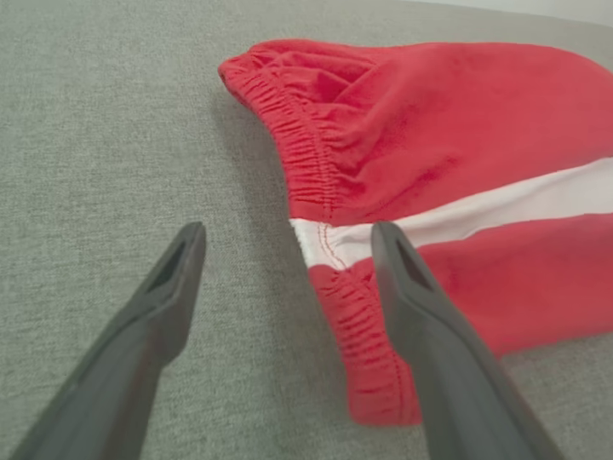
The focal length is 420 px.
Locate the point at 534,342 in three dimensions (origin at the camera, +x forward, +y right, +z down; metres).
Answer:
(0.178, 0.097, 0.048)

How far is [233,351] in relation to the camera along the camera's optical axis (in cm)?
15.0

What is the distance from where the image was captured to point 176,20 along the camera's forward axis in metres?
0.284

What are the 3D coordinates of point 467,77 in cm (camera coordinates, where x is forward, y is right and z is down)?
(21.7, 8.5, -8.0)

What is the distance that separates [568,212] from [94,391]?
21.1cm

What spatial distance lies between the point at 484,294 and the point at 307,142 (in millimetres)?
96

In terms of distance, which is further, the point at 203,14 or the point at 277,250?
the point at 203,14

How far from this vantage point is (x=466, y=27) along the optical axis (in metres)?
0.406

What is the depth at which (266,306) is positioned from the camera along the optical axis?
0.533ft

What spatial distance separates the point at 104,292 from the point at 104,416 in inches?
3.82

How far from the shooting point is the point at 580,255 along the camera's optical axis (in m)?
0.197

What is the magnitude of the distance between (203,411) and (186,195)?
9.0 centimetres

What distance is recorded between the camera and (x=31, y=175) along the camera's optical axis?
0.168 m

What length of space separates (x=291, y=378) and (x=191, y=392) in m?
0.036

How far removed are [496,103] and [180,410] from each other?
207 millimetres

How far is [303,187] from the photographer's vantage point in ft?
0.506

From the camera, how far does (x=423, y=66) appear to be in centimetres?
20.0

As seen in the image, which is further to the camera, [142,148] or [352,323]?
[142,148]

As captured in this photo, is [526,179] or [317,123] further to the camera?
[526,179]

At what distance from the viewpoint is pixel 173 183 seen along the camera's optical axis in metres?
0.184

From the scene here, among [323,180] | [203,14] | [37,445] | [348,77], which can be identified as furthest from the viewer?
[203,14]

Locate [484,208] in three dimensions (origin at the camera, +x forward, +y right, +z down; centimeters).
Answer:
(17.9, 7.6, -0.9)

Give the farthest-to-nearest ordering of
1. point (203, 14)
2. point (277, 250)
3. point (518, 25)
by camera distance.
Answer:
point (518, 25) > point (203, 14) > point (277, 250)
